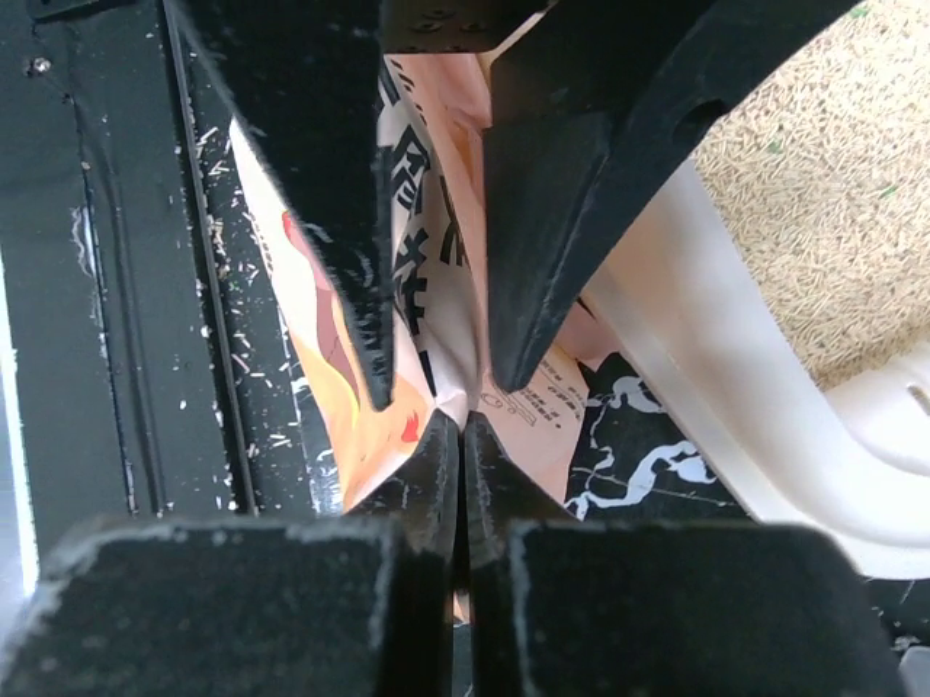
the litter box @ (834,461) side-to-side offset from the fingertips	Right by 0.124 m
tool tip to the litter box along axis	0.013 m
